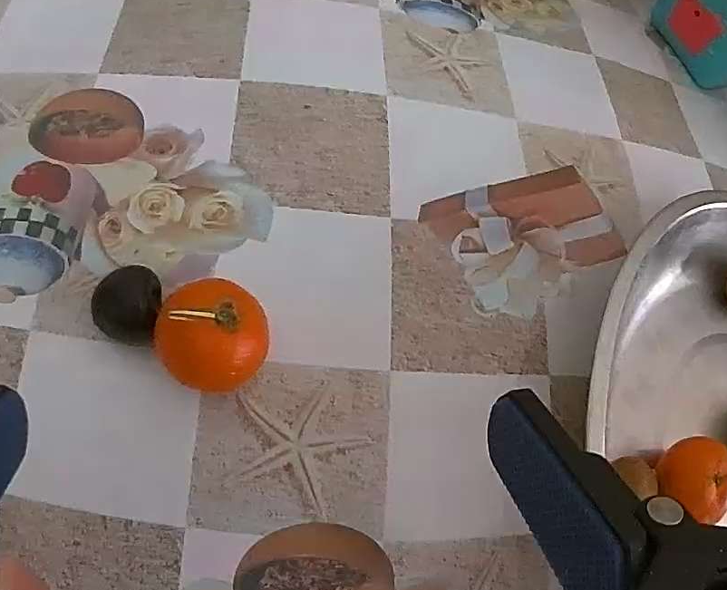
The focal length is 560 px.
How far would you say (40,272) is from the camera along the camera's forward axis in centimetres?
18.3

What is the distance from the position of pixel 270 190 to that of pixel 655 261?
0.167 meters

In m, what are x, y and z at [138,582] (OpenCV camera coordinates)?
(-0.068, 0.097, 0.155)

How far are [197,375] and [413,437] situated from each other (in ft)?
0.260

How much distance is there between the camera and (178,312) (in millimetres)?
155

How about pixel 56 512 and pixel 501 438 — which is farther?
pixel 56 512

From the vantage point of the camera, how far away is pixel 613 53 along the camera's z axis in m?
0.296

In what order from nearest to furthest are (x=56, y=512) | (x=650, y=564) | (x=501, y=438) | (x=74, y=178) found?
(x=650, y=564) → (x=501, y=438) → (x=56, y=512) → (x=74, y=178)

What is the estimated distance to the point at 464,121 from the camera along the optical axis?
0.247 meters

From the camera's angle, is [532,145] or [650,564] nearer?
[650,564]

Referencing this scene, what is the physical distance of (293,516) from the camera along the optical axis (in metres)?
0.176

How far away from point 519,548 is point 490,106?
0.194 meters

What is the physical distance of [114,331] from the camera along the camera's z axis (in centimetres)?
17.2

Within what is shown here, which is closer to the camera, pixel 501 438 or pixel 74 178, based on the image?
pixel 501 438

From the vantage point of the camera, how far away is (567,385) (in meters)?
0.213

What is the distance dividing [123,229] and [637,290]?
0.208m

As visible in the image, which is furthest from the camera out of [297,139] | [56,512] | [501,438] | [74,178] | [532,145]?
[532,145]

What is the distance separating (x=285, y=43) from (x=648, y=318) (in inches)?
8.26

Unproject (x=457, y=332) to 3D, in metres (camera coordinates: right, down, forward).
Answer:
(0.036, 0.014, 0.211)

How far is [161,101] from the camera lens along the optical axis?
0.218m

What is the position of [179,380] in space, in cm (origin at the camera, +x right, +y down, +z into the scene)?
(-5.6, 2.8, 16.6)

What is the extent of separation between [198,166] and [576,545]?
0.190 metres

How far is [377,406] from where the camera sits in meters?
0.195
